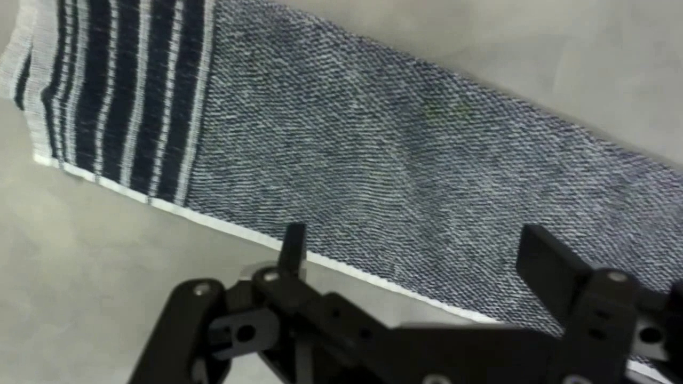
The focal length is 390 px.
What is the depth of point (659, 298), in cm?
11.2
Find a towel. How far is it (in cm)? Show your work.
Location: (368, 150)
Endpoints: (311, 251), (384, 46)
Apparent span = sqrt((384 - 311)**2 + (251 - 46)**2) = 218 px
True span ~ 15.6 cm
Depth = focal length * true span / apparent span = 390 * 15.6 / 218 = 27.9 cm
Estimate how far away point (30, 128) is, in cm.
28.5
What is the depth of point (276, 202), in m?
0.290
